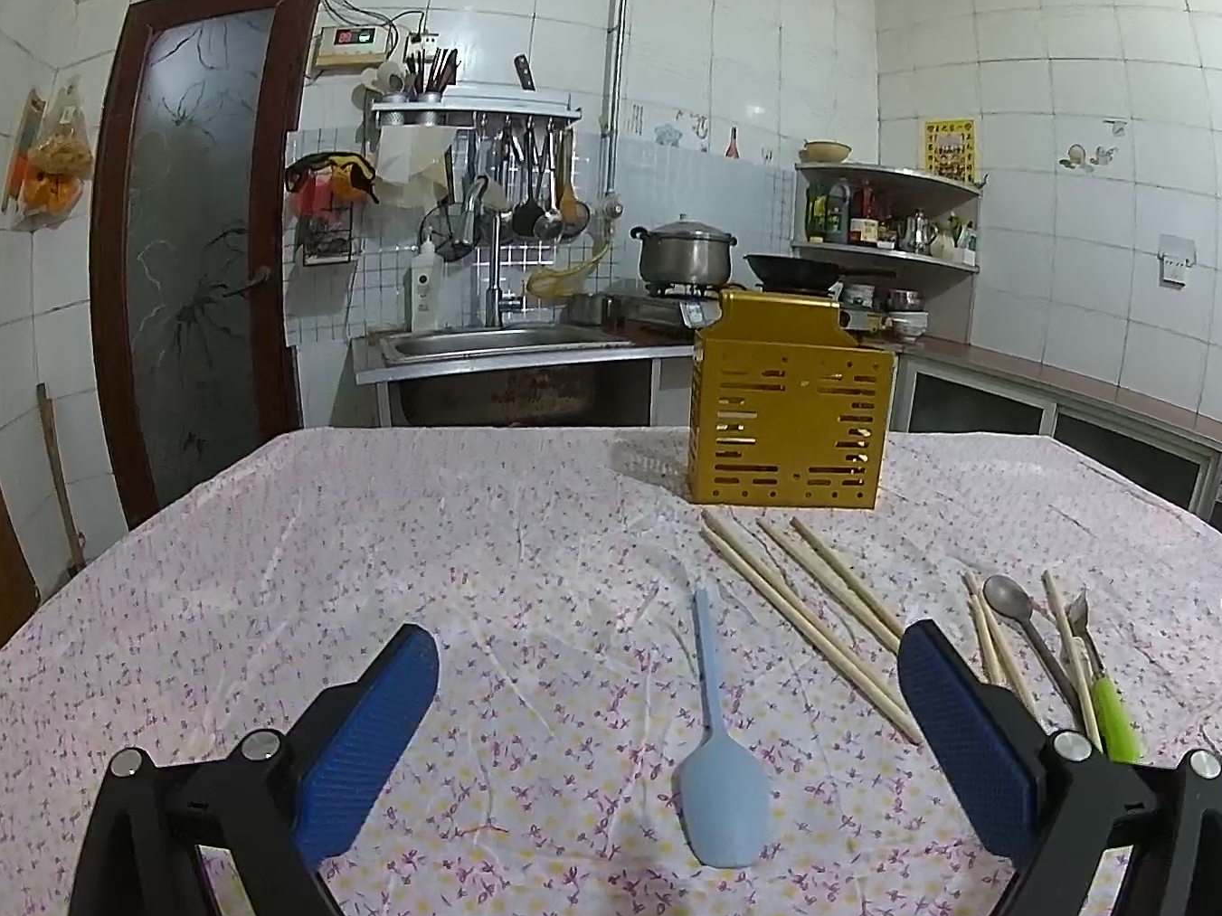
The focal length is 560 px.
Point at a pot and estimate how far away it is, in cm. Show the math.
Pixel: (686, 255)
Opposite edges: (638, 261), (732, 251)
Apparent size = √((732 - 638)² + (261 - 251)²) = 95 px
Physical size ≈ 24.7 cm
Distance = focal length · physical size / apparent size = 560 · 24.7 / 95 = 145.6 cm
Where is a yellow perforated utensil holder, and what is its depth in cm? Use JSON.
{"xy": [788, 418], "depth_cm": 41.1}
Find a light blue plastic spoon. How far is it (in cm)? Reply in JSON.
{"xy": [722, 788], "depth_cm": 17.9}
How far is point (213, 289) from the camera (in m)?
1.054
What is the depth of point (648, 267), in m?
1.391
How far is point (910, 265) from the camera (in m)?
2.084
